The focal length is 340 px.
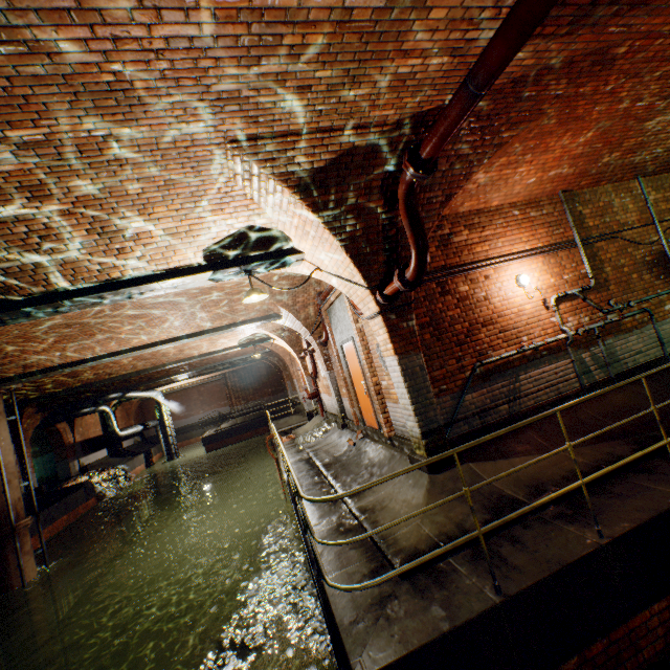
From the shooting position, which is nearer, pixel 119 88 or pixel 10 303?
pixel 119 88

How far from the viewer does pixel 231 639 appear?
11.0 meters

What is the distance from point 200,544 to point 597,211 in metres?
23.3

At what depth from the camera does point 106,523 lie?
18.4 meters

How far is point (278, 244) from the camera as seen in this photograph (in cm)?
533

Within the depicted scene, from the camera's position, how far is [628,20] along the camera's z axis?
3123mm

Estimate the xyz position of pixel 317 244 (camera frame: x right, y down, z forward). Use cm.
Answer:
(-26, -138, 509)

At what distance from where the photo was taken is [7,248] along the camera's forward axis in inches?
148

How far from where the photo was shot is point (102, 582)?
16125mm

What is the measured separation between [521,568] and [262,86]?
4.96 meters

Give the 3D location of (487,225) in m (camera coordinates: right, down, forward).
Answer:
(2.89, -2.07, 6.35)

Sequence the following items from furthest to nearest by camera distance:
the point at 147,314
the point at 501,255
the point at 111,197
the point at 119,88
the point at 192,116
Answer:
the point at 147,314, the point at 501,255, the point at 111,197, the point at 192,116, the point at 119,88

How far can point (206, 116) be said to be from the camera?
293 cm

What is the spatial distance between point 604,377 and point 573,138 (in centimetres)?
431

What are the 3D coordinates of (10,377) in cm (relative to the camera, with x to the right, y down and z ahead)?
(-829, 108, 857)

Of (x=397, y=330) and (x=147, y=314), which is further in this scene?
(x=147, y=314)

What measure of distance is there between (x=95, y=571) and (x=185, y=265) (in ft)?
63.6

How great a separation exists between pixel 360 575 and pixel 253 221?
4633mm

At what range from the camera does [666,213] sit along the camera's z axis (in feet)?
24.6

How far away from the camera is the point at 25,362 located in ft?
27.0

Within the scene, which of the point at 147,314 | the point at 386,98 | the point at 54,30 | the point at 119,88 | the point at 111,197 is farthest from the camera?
the point at 147,314

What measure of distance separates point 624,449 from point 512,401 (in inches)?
62.4
